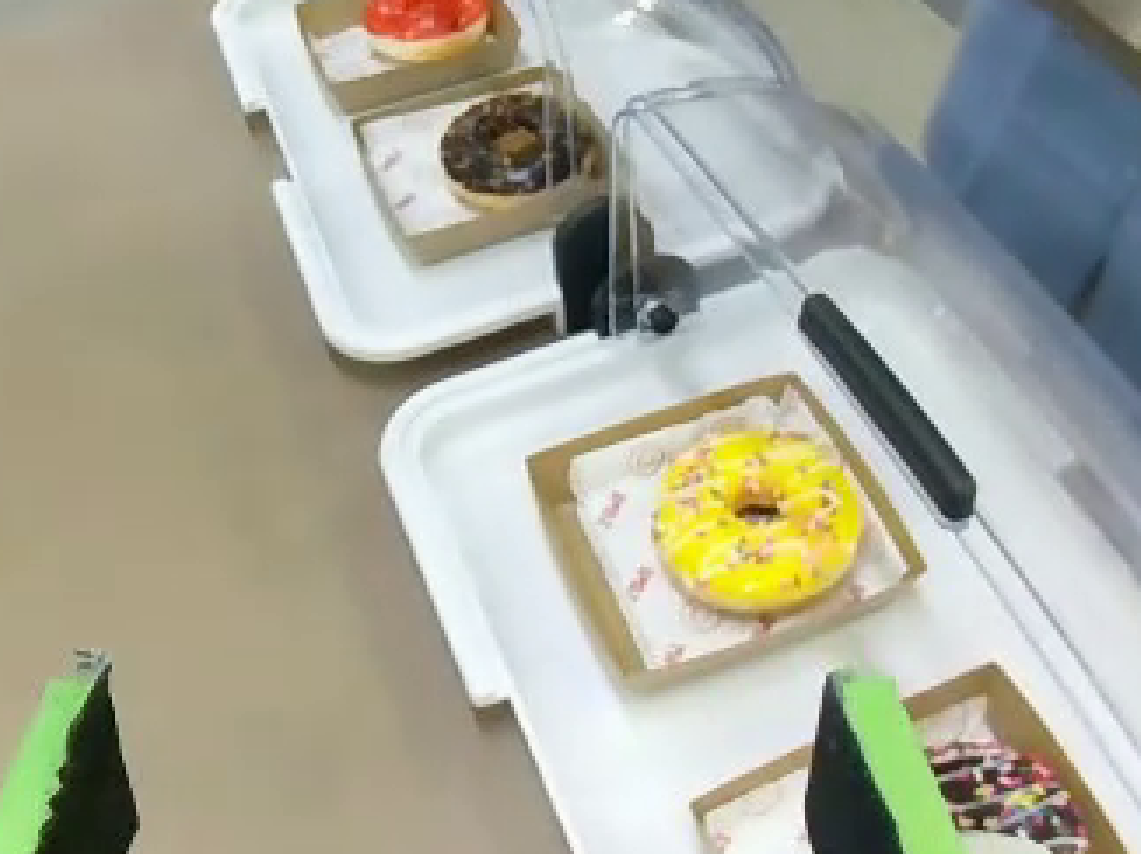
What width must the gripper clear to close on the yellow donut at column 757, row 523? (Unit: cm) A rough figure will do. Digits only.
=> 9
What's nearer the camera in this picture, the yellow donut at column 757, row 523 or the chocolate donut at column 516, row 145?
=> yellow donut
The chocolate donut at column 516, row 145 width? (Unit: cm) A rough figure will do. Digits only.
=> 9
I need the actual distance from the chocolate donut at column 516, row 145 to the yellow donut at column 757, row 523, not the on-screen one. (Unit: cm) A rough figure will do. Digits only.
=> 30
